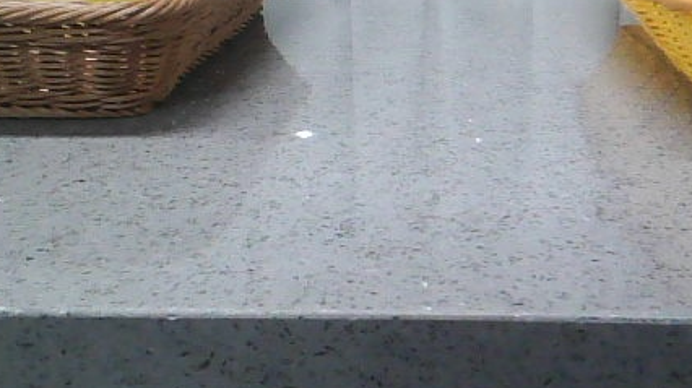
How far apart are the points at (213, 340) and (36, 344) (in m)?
0.057
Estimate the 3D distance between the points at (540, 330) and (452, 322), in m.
0.028
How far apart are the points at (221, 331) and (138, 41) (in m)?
0.183
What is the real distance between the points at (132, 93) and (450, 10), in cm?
50.4
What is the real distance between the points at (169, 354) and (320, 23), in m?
0.648
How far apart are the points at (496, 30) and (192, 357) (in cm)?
66.7
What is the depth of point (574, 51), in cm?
86.6
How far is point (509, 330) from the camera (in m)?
0.251
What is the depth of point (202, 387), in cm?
26.2
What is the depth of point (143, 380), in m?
0.262
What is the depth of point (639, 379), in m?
0.257
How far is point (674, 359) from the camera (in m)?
0.255
